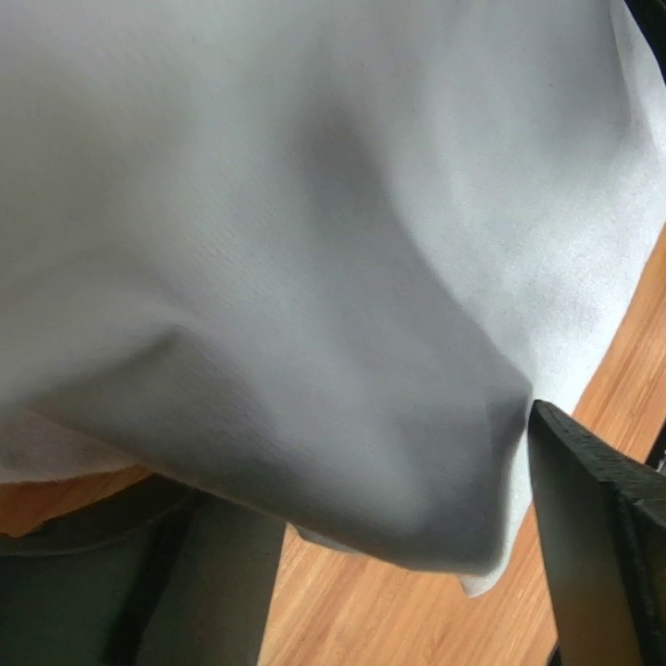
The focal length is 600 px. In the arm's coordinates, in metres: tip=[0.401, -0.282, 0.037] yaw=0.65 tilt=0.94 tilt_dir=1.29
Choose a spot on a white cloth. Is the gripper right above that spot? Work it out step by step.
White cloth: pixel (232, 237)
Where the gripper would land: (412, 415)
Offset right in the picture ≈ -0.046 m
Offset up in the picture ≈ 0.052 m
Picture right, in the arm's axes = (cos(yaw), sin(yaw)) = (cos(0.65), sin(0.65)) = (0.796, 0.605)
Picture up, in the arm's axes = (-sin(yaw), cos(yaw)) = (-0.605, 0.796)
Move = offset right × picture right + offset up × picture up = -0.046 × (0.796, 0.605) + 0.052 × (-0.605, 0.796) = (-0.068, 0.014) m
Target = tip + move = (0.401, -0.282) + (-0.068, 0.014) = (0.333, -0.268) m
Length of the move = √((-0.068)² + 0.014²) = 0.069 m
Lined up (within 0.02 m)? 0.069 ≥ 0.02, so no
